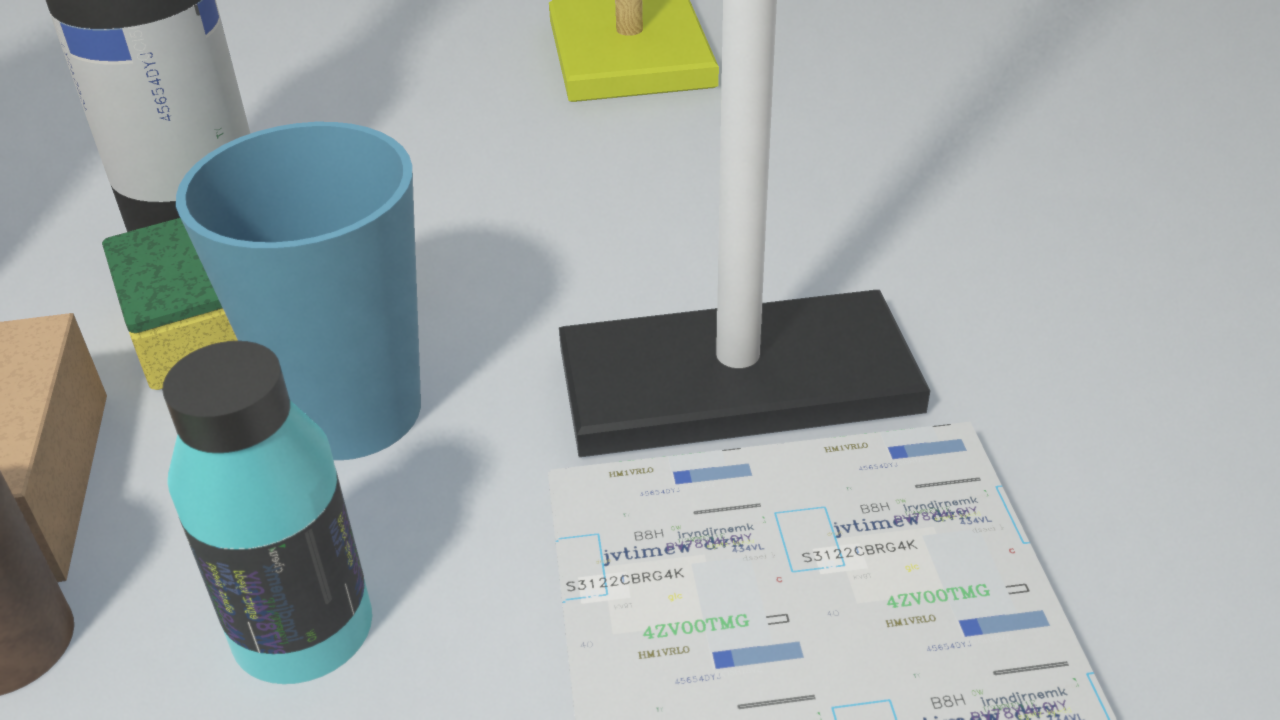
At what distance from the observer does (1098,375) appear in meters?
0.473

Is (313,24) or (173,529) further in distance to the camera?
(313,24)

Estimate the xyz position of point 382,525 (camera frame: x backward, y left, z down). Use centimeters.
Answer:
(-42.5, 8.7, 5.6)

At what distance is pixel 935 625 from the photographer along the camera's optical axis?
371mm

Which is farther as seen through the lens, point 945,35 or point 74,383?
point 945,35

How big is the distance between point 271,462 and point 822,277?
0.267 meters

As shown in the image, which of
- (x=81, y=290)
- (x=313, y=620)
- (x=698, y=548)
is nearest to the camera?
(x=313, y=620)

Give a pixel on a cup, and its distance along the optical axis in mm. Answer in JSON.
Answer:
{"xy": [322, 283], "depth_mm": 388}

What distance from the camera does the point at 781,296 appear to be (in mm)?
515

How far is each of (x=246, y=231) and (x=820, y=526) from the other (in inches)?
8.66

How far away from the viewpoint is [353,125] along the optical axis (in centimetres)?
42.9

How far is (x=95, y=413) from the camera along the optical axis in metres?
0.461

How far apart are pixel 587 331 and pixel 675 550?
0.112 m

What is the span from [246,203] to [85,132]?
0.253 m

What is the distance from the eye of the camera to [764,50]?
1.241 ft

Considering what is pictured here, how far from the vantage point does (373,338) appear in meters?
0.415

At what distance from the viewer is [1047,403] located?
0.462m

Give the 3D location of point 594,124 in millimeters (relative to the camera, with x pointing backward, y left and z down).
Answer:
(-625, 23, -117)
